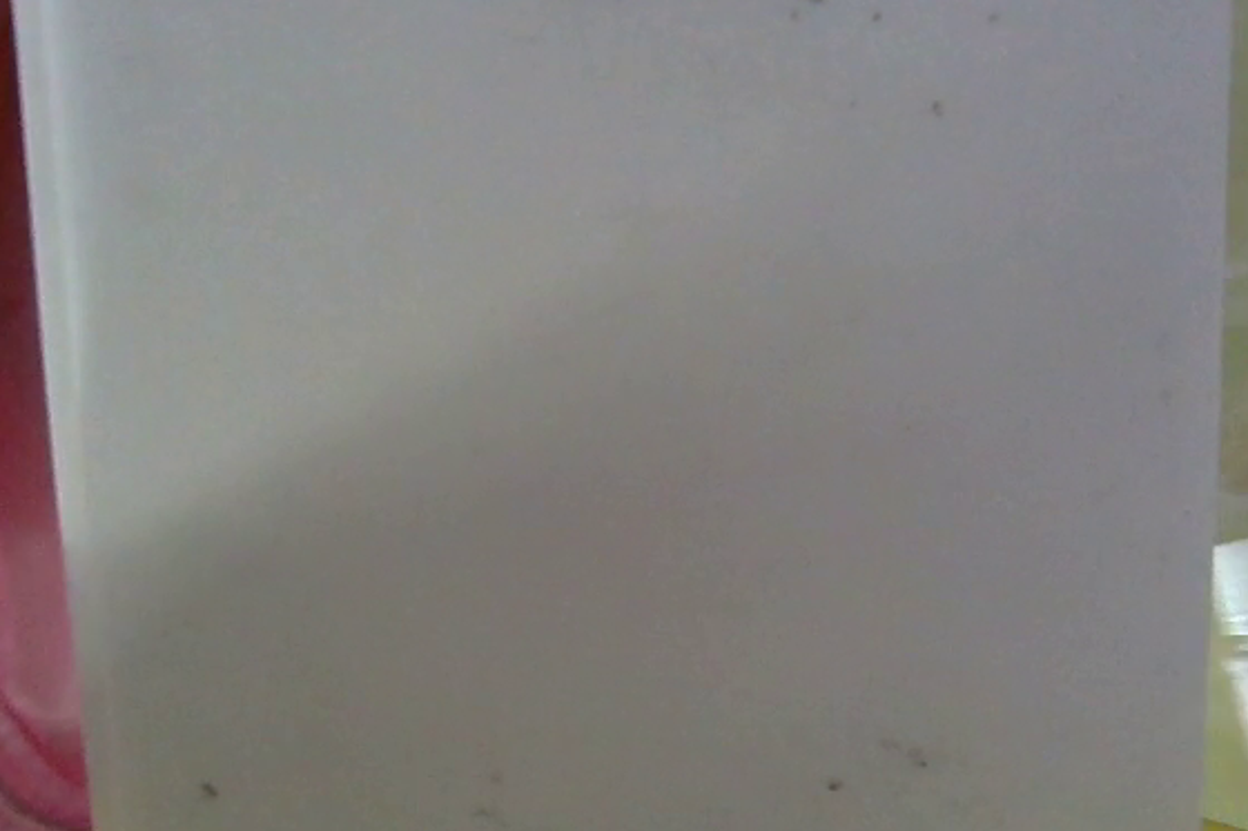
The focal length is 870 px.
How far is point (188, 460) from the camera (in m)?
0.061
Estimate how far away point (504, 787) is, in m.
0.064
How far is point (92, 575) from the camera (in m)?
0.062
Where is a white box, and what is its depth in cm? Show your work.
Position in the image: (638, 489)
Opposite edges: (61, 510), (1213, 510)
Apparent size = 1213 - 61 = 1152 px
Real size: about 8.3 cm
Distance from the camera = focal length * real size / apparent size = 870 * 8.3 / 1152 = 6.3 cm
